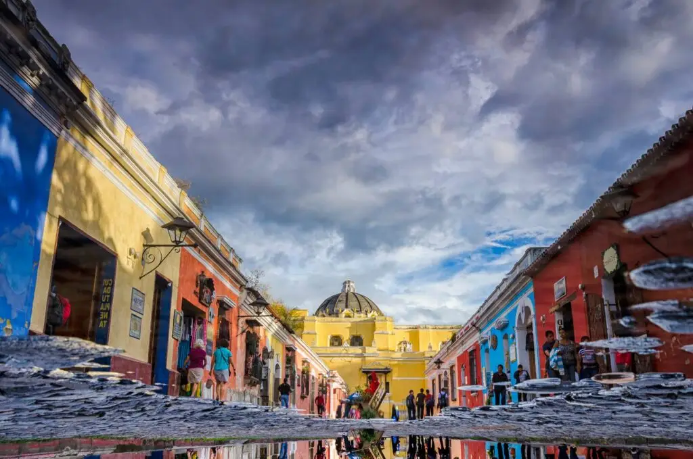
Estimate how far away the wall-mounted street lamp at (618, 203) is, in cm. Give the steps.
Edge pixels: (605, 192), (627, 216)
True size ≈ 20.7 cm
Size in pixels = √((627 − 605)² + (216 − 192)²) = 33 px
Focal length ≈ 580 px
Depth = focal length × true size / size in pixels = 580 × 20.7 / 33 = 363.8 cm
